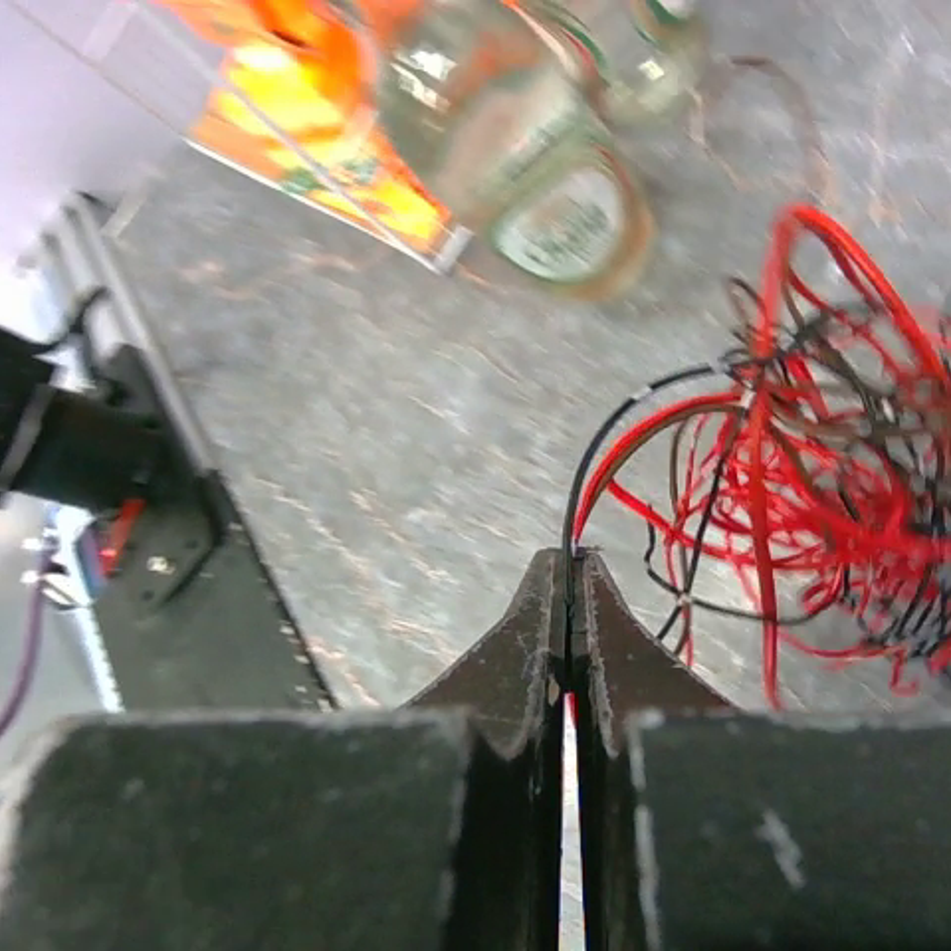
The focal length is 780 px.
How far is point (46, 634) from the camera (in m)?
0.474
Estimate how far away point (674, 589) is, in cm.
29.0
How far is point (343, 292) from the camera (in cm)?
43.3
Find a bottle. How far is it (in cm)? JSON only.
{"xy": [488, 117], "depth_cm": 24.9}
